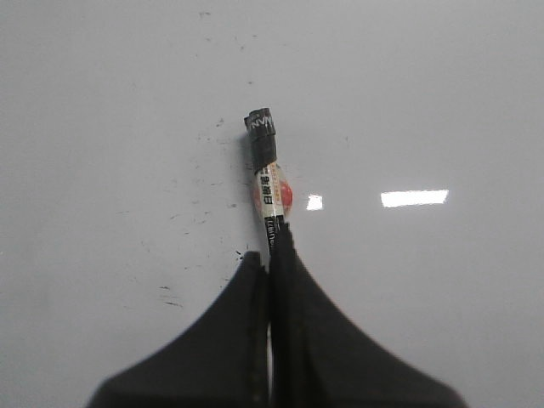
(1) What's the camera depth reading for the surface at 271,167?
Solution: 30 centimeters from the camera.
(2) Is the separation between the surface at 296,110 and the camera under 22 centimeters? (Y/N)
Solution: N
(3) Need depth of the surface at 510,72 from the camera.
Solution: Its depth is about 34 centimeters.
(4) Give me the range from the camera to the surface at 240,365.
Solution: Somewhere near 6 centimeters.
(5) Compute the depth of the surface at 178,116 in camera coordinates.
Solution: 34 centimeters from the camera.
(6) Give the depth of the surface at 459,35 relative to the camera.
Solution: Its depth is about 35 centimeters.
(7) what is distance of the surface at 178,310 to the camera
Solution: Its depth is about 32 centimeters.
